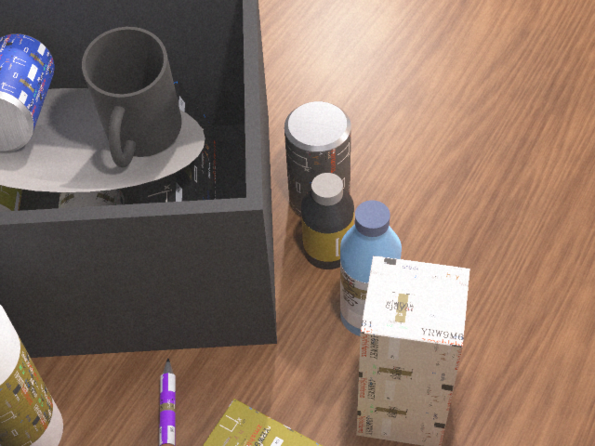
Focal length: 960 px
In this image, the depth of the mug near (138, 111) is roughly 85.4 cm.
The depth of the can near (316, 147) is 93.0 cm.
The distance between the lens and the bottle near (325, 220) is 92.8 cm.
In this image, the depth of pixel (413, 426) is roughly 84.7 cm.
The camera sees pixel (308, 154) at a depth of 93.7 cm.
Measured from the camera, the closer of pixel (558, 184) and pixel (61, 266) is pixel (61, 266).
